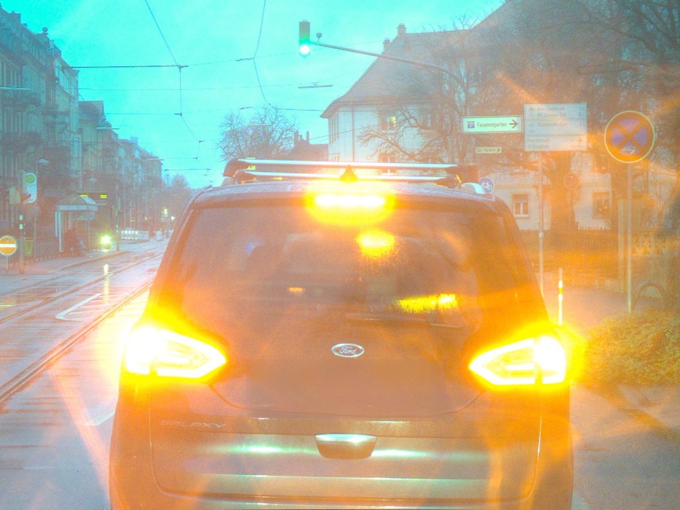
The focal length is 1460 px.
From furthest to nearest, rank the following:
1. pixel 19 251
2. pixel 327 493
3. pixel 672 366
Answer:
pixel 19 251 > pixel 672 366 > pixel 327 493

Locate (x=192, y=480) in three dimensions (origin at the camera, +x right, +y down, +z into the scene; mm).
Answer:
(-527, 801, 5209)

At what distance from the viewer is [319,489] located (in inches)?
202

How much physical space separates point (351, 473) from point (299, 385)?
37 centimetres

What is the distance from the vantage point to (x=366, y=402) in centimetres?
518

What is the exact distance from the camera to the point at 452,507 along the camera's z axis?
521cm

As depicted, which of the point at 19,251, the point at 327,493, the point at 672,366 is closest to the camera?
the point at 327,493

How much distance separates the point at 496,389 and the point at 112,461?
1388 mm

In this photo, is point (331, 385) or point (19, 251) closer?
point (331, 385)

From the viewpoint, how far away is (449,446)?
5.12 metres

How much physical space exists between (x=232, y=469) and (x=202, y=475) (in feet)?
0.39

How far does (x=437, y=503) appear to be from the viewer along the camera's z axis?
5.12 metres

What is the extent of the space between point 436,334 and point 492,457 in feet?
1.55

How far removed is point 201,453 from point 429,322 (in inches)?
36.7

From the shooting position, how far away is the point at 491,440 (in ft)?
16.8

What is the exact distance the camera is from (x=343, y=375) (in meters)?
5.18

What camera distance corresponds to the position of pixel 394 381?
5.20 m

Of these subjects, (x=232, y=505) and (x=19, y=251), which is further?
(x=19, y=251)

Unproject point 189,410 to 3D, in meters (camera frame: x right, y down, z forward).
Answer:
(-0.54, 0.55, 5.19)

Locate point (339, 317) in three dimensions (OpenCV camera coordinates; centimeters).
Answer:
(0, 22, 520)

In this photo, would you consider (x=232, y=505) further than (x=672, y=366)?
No

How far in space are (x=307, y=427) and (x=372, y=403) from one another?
0.25 meters

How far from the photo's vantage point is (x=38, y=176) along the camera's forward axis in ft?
157
